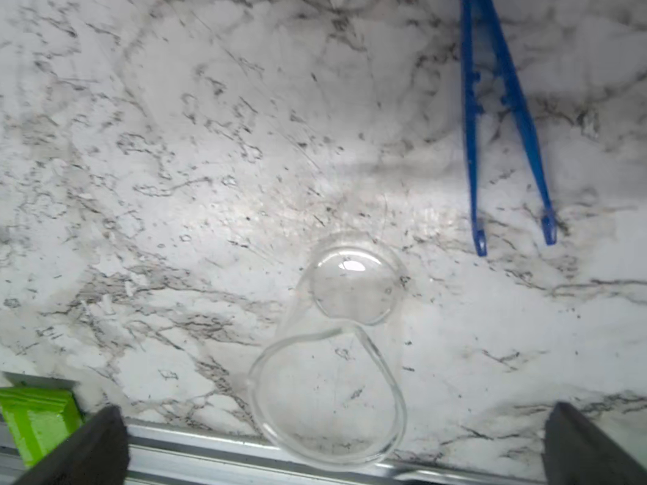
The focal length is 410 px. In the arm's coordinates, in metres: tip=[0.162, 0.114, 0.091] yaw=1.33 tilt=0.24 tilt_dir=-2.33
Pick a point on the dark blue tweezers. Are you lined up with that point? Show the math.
Dark blue tweezers: at (513, 90)
Going straight down, the gripper lands at: (365, 259)
Offset right in the image ≈ 0.046 m
Offset up in the image ≈ 0.065 m
Image right, in the arm's axes = (cos(yaw), sin(yaw)) = (cos(1.33), sin(1.33)) = (0.238, 0.971)
Image up, in the arm's axes = (-sin(yaw), cos(yaw)) = (-0.971, 0.238)
Move = offset right × image right + offset up × image up = 0.046 × (0.238, 0.971) + 0.065 × (-0.971, 0.238) = (-0.052, 0.060) m
Target = tip + move = (0.162, 0.114) + (-0.052, 0.060) = (0.110, 0.174) m
Length of the move = √((-0.052)² + 0.060²) = 0.079 m
Lined up (within 0.02 m)? 0.079 ≥ 0.02, so no
